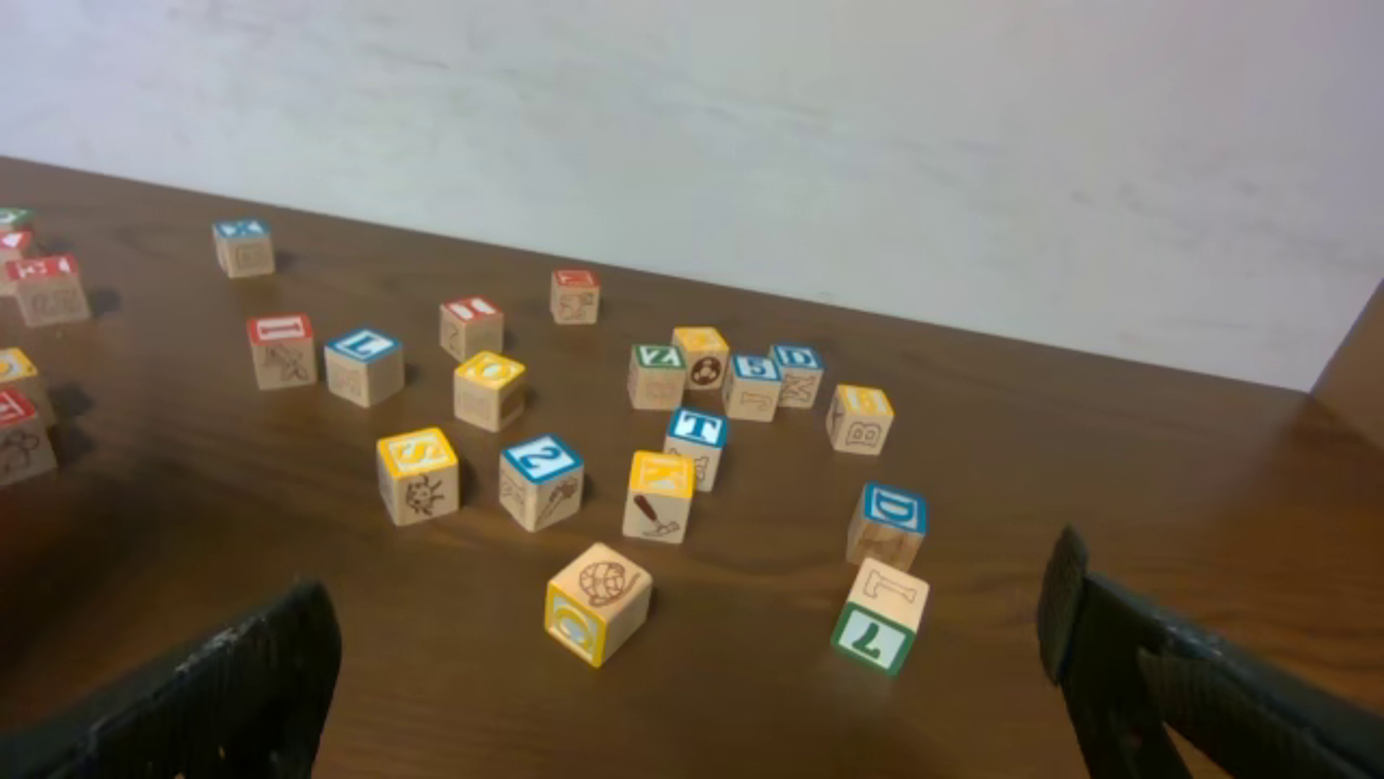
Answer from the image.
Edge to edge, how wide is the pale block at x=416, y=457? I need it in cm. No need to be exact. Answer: 4
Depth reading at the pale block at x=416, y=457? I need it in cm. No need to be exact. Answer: 32
